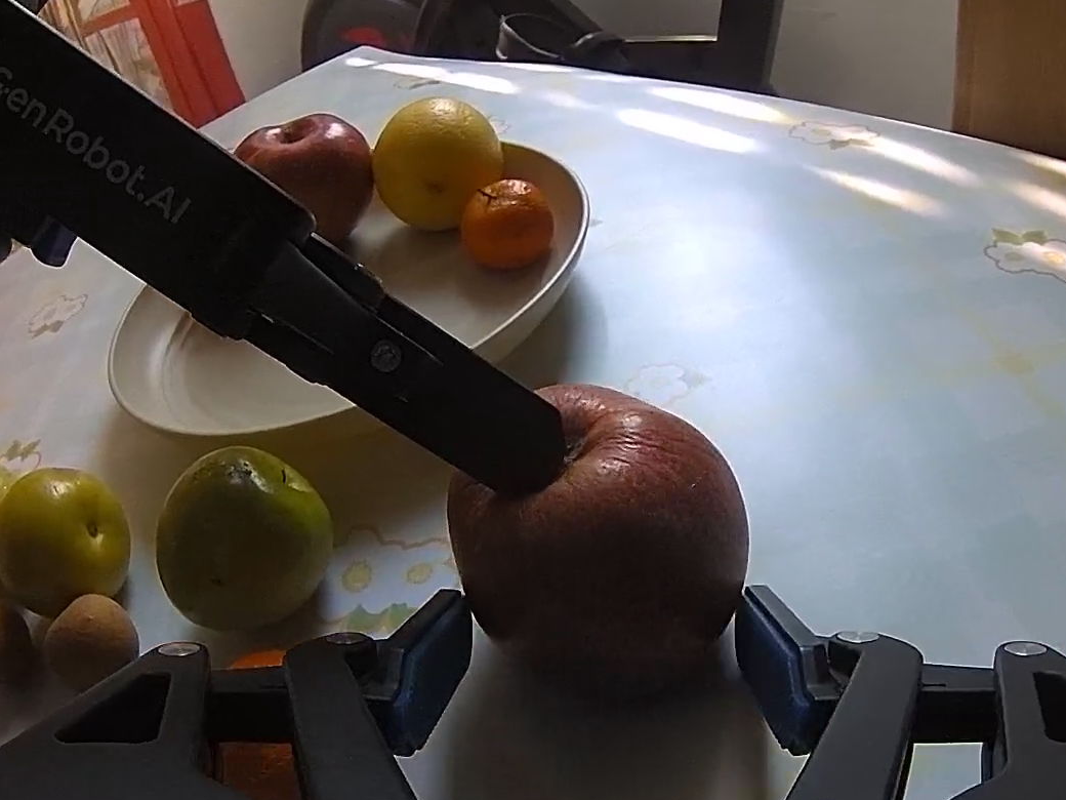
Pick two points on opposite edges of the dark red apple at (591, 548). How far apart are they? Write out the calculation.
True span ≈ 5.0 cm
Edges: (534, 667), (660, 409)
Span in the image = √((660 − 534)² + (667 − 409)²) = 287 px
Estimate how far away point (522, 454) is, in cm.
12.3
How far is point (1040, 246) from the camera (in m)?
0.27
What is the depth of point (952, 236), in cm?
27.8
